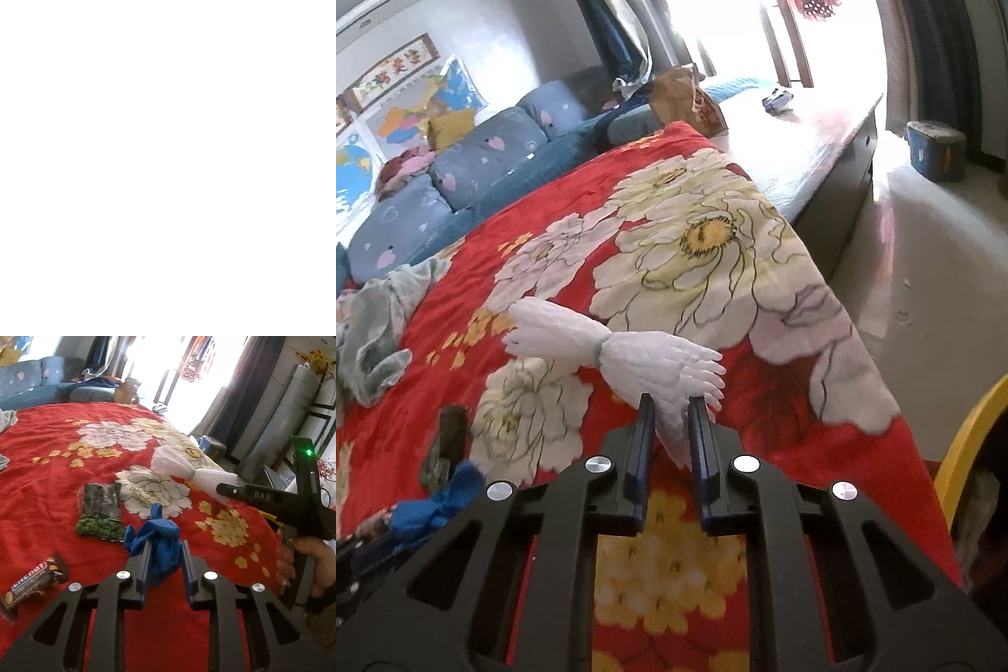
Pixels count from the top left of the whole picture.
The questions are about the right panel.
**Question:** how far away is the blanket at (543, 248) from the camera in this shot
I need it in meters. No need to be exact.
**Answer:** 0.32 m

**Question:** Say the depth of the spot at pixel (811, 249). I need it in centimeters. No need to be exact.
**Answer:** 59 cm

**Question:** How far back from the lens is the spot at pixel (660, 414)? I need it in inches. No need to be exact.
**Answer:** 5 in

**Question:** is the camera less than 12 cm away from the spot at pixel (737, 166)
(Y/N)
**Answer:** N

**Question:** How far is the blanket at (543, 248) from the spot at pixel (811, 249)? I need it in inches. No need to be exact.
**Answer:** 20 in

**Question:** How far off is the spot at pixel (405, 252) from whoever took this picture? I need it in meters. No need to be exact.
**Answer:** 1.63 m

